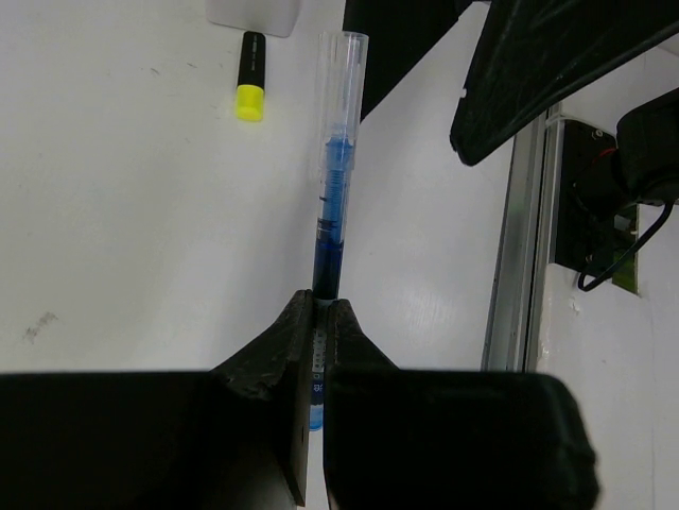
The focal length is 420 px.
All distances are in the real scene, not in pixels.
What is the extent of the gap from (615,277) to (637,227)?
0.236ft

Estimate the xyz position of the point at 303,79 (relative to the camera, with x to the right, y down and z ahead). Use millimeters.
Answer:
(-39, -196, 454)

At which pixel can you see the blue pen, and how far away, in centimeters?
(334, 181), 13.4 centimeters

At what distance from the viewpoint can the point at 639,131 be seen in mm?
389

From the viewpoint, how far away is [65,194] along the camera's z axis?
0.36m

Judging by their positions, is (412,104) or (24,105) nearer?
(24,105)

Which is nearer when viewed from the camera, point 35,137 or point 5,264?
point 5,264

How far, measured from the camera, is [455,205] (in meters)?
0.46

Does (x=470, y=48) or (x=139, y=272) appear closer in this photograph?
(x=139, y=272)

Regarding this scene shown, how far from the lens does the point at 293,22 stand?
452 millimetres

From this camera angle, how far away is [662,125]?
0.37 meters

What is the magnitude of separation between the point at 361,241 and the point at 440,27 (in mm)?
261

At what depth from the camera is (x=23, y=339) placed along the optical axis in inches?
12.75

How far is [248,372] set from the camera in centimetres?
8.0

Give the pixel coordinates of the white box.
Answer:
(253, 12)

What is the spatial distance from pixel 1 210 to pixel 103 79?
0.15m

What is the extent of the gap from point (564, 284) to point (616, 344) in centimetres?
8.7

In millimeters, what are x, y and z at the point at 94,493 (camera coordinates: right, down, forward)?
(-17, 16, 29)

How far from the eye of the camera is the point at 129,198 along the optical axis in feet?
1.23
